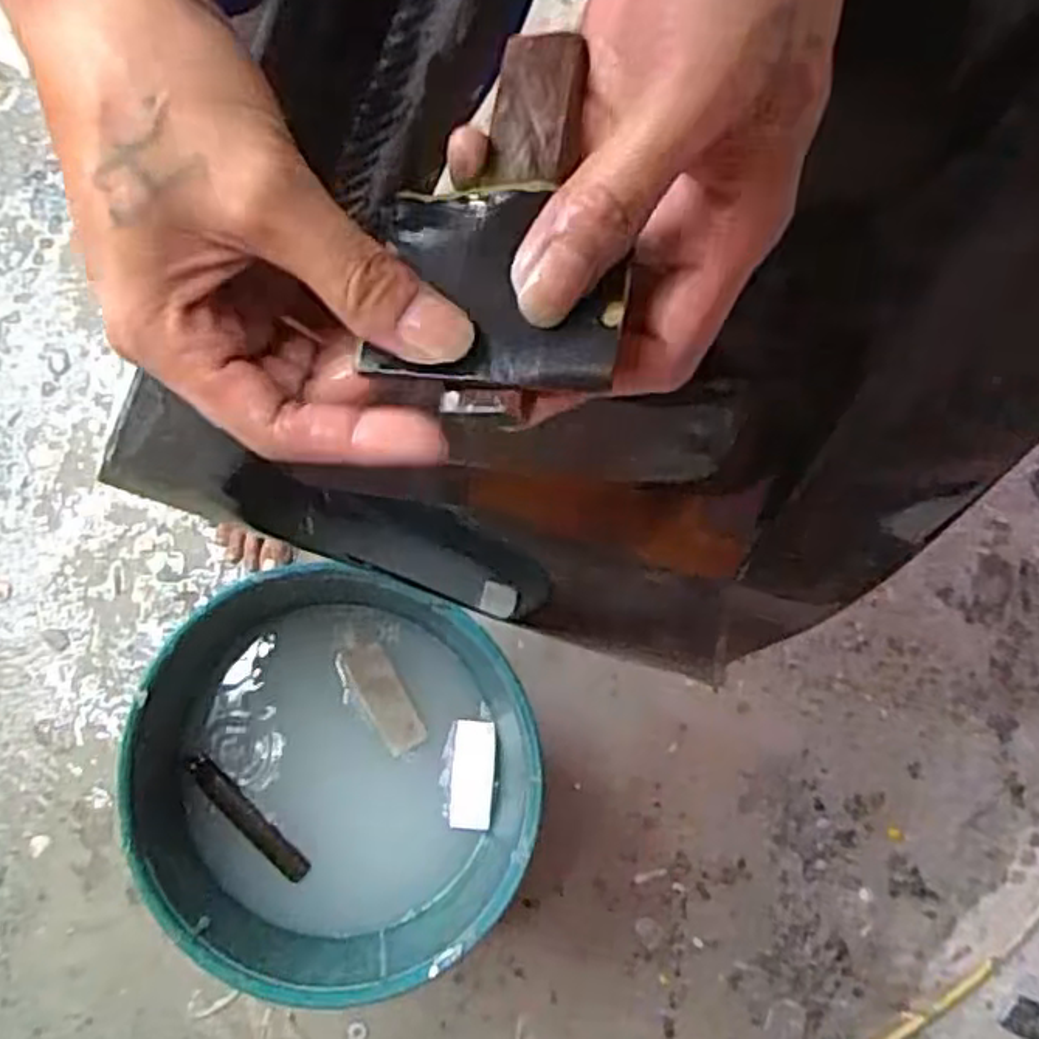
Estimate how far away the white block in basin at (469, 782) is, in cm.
79.2
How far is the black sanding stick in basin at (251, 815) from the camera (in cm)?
78.6
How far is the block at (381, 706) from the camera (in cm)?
80.3
